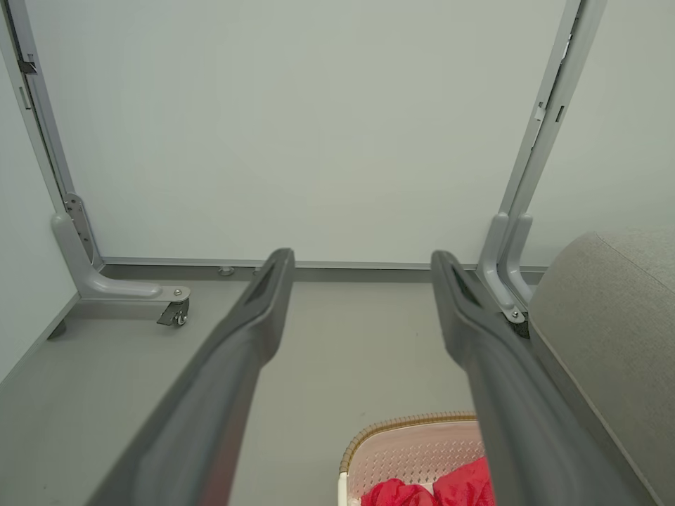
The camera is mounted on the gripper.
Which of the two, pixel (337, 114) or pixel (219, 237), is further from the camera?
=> pixel (219, 237)
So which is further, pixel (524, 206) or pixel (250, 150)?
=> pixel (524, 206)
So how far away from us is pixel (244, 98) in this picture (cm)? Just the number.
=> 64.8
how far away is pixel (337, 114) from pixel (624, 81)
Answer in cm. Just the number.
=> 61.8
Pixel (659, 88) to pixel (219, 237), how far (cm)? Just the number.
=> 104.0
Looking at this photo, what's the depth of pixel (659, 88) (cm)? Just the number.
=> 68.6
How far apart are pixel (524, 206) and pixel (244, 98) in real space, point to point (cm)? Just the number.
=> 68.5
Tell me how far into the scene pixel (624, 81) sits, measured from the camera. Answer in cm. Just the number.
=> 67.5
